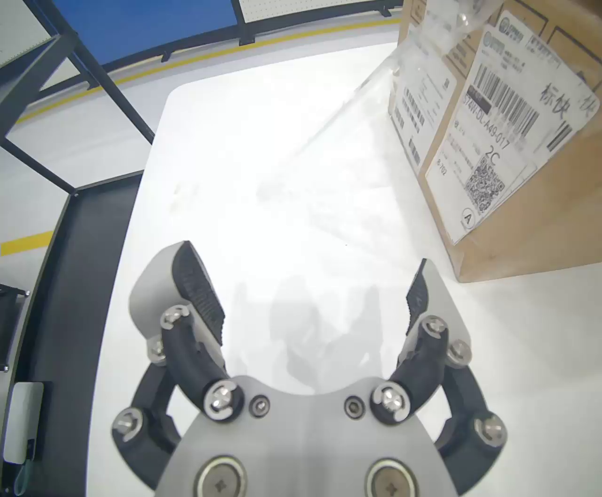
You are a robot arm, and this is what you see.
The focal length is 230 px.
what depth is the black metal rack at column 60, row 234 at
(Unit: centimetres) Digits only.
54.6
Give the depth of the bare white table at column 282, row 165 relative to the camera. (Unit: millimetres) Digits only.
268
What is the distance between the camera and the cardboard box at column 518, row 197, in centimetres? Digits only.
11.2
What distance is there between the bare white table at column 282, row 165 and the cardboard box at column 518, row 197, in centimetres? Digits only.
22.2
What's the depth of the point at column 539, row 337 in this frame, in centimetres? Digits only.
15.8
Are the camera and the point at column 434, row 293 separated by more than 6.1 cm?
Yes.
